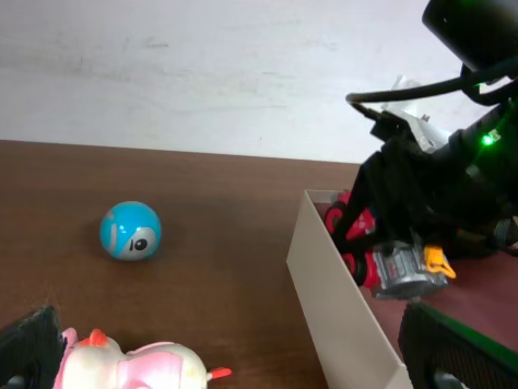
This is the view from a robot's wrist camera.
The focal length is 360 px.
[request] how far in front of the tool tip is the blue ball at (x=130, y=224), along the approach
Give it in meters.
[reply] 0.216
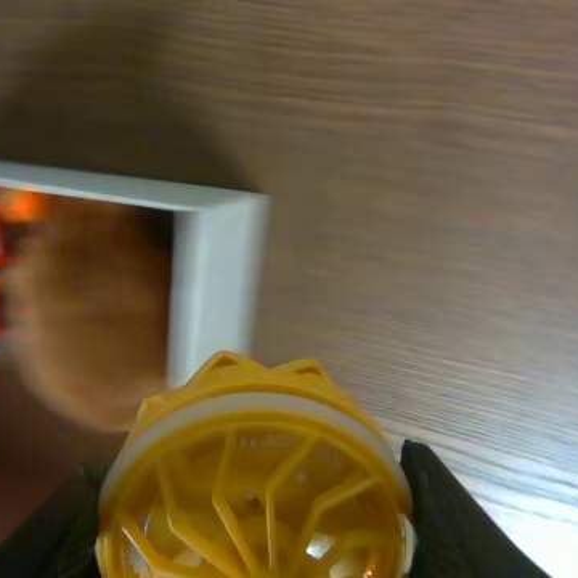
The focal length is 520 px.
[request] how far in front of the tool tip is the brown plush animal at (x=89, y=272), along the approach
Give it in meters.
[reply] 0.140
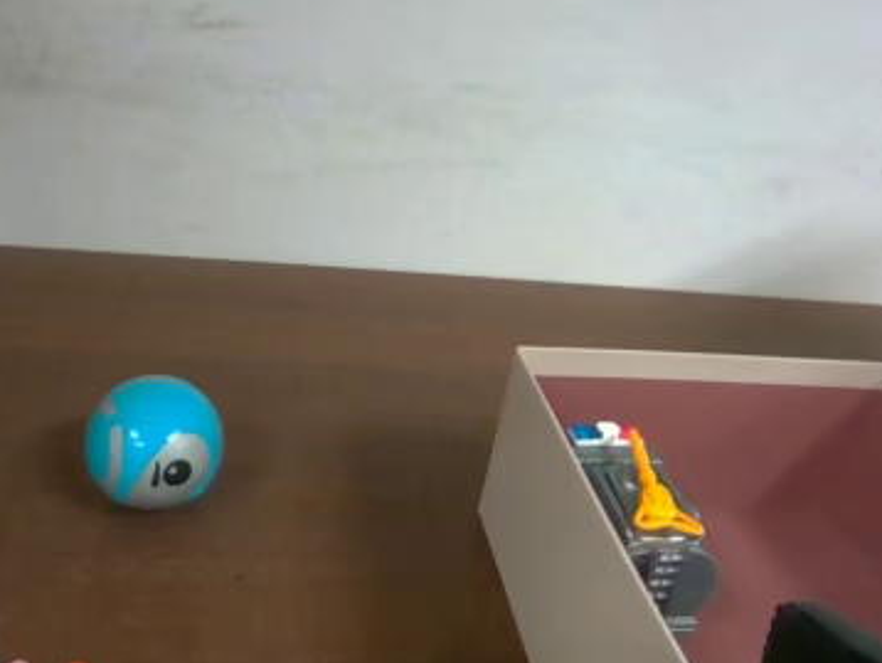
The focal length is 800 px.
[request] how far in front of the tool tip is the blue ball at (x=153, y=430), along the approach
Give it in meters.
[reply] 0.216
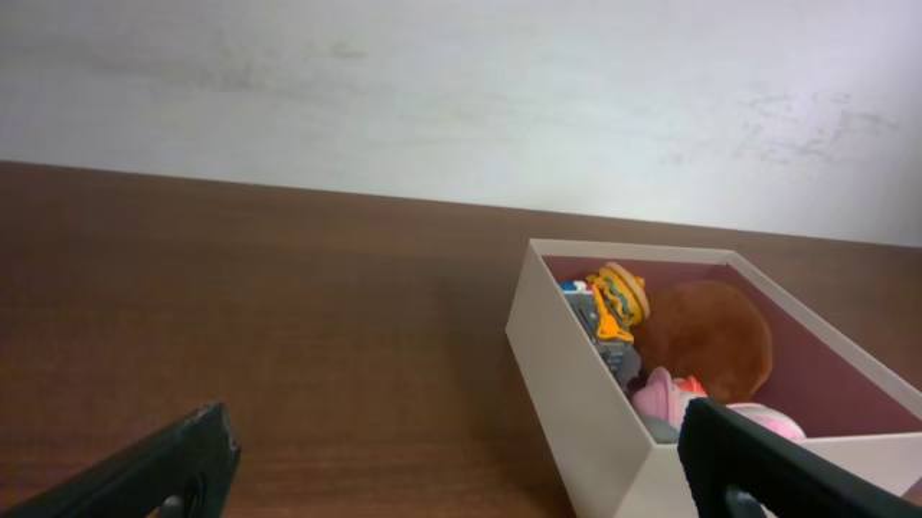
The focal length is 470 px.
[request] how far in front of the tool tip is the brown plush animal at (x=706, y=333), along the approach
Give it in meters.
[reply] 0.206
